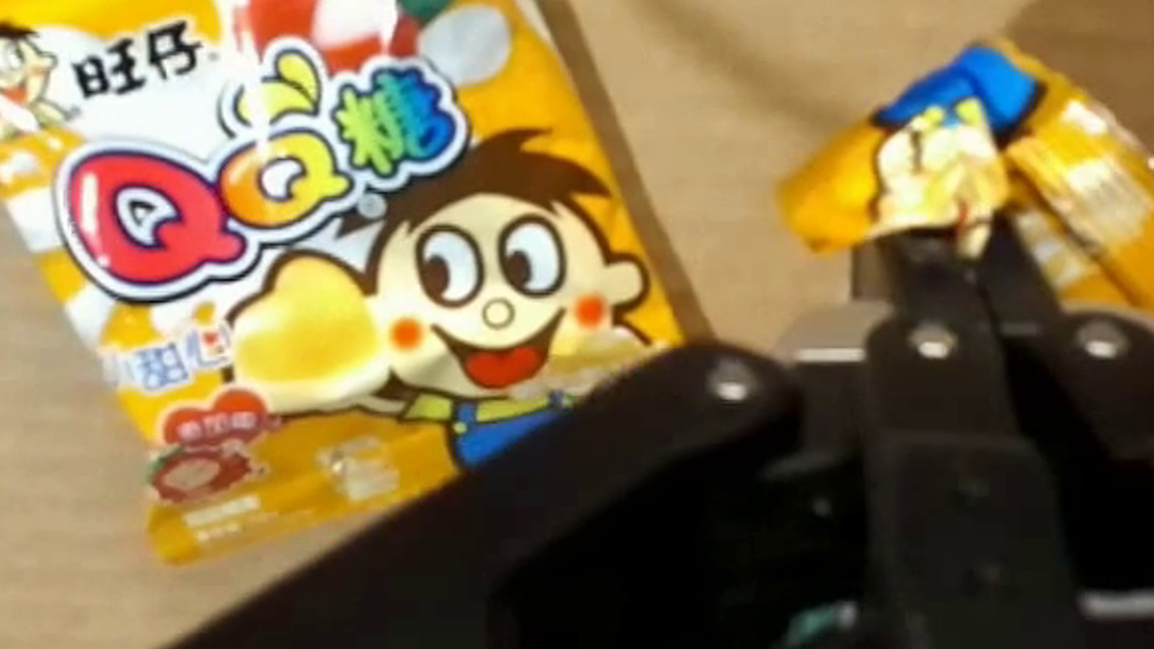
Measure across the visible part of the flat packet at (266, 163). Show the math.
Physical size ≈ 7.7 cm
Edges: (29, 246), (554, 63)
Size in pixels = √((554 - 29)² + (246 - 63)²) = 556 px
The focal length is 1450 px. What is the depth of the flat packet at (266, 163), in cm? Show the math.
Distance = focal length × physical size / size in pixels = 1450 × 7.7 / 556 = 20.1 cm
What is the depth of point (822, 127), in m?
0.226
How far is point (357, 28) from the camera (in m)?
0.200
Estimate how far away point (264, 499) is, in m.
0.219
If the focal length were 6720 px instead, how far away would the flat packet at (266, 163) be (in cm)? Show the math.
Distance = focal length × physical size / size in pixels = 6720 × 7.7 / 556 = 93.1 cm
